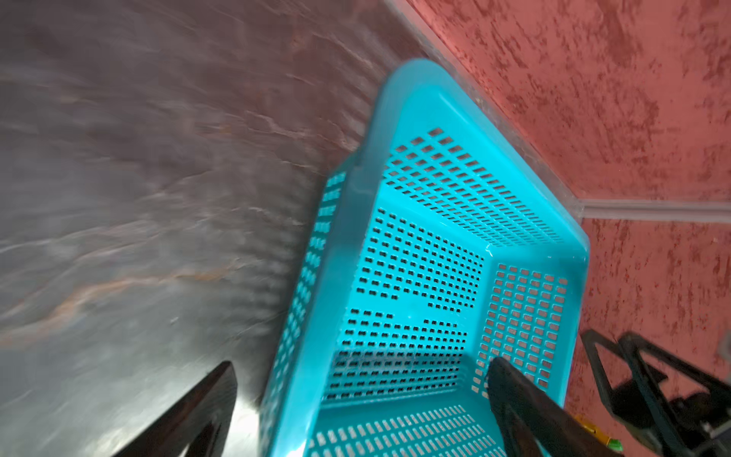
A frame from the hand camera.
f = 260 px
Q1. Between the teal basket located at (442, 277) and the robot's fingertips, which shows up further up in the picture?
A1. The teal basket located at (442, 277).

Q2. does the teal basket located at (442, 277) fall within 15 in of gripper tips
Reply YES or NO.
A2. YES.

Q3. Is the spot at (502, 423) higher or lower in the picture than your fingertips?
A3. Lower.

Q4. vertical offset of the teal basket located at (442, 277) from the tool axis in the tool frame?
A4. Down by 4.0 in.

